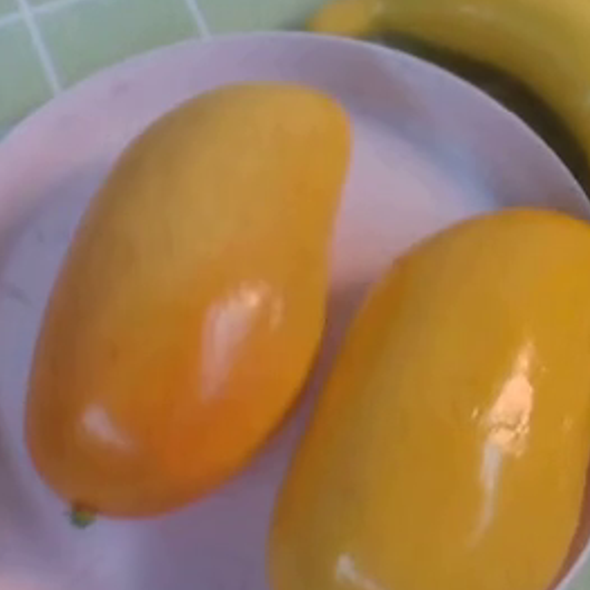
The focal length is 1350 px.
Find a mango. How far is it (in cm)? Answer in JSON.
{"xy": [180, 330], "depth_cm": 29.6}
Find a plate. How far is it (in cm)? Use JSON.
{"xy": [176, 582], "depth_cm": 32.6}
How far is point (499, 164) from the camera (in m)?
0.37
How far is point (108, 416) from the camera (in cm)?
29.2
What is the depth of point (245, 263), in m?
0.31
